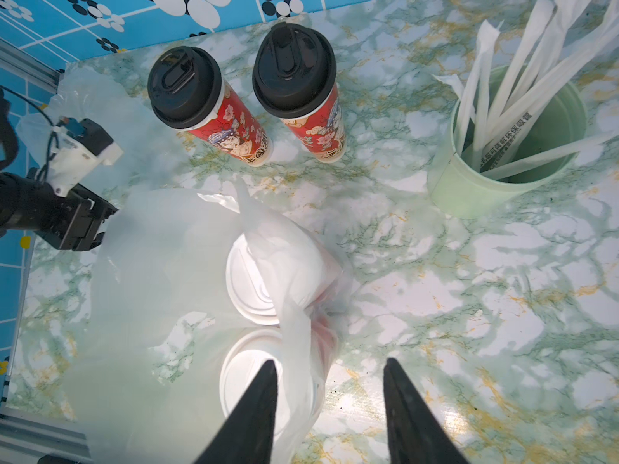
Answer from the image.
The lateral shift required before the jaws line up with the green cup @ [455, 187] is 138 mm to the right.
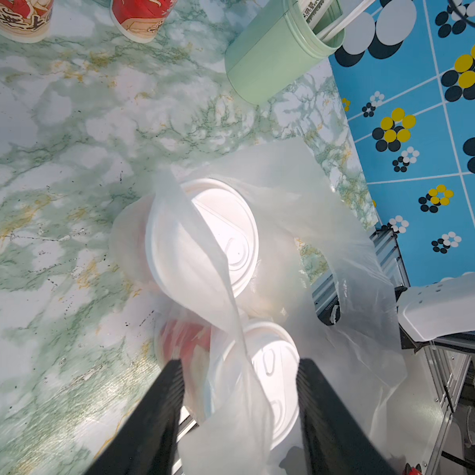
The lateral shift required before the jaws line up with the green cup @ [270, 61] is 54 mm to the right.
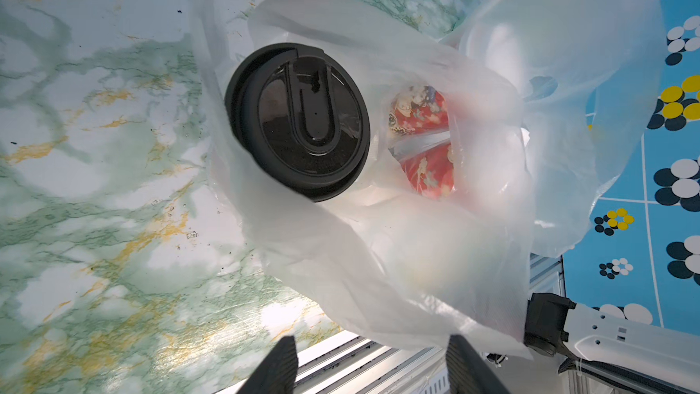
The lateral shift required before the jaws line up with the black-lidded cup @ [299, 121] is 39 mm to the left.
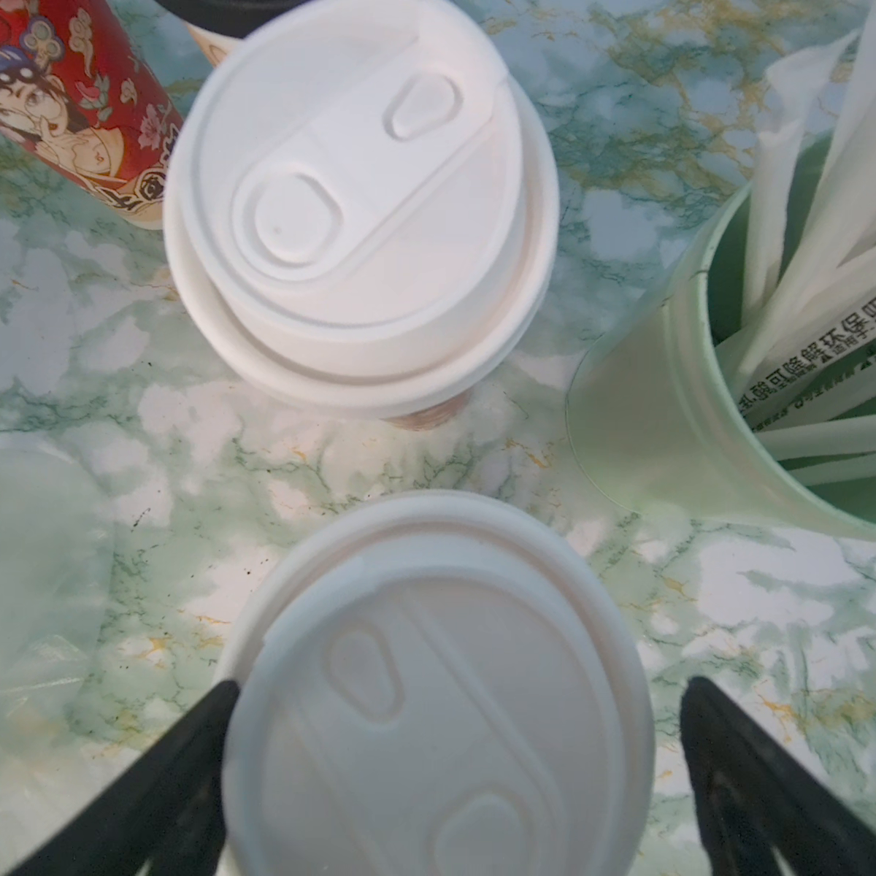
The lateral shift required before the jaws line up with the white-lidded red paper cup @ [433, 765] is 3 mm to the left.
